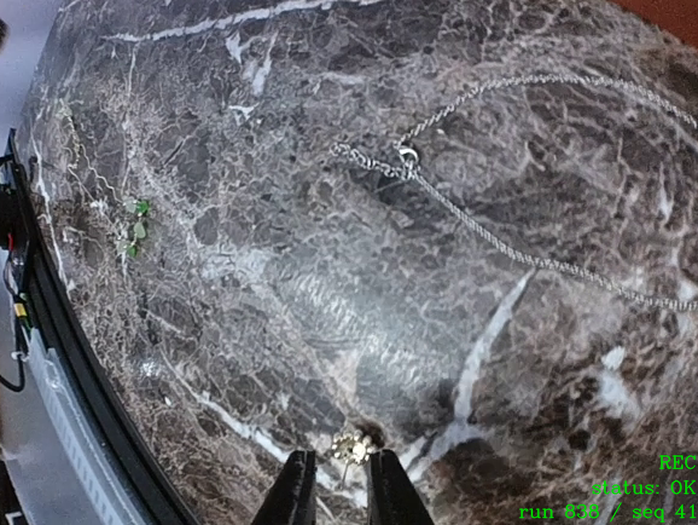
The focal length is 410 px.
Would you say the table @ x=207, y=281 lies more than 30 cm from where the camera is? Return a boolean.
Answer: False
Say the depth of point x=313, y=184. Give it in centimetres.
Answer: 14 cm.
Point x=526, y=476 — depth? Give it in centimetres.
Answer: 10 cm.
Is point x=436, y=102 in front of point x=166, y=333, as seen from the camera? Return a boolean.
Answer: True
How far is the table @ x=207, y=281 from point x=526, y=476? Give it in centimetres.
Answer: 14 cm.
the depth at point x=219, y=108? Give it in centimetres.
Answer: 17 cm.
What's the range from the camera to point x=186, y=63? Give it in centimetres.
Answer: 18 cm.
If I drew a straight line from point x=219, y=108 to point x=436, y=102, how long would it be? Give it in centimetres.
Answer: 10 cm.
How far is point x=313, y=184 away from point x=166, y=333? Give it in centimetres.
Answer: 11 cm.
